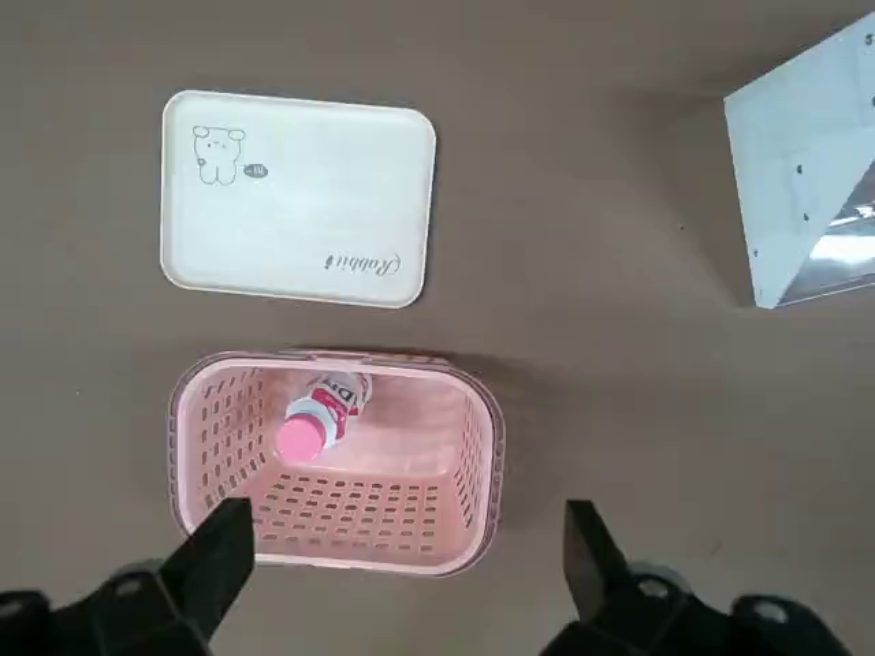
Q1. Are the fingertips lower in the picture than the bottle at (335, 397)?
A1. Yes.

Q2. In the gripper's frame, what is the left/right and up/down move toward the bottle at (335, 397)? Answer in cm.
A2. The alignment correction needed for the bottle at (335, 397) in the gripper frame is 9.6 cm to the left and 5.1 cm down.

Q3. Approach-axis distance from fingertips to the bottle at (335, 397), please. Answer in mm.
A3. Moving straight along its axis, the tool tip reaches the level of the bottle at (335, 397) after 339 mm.

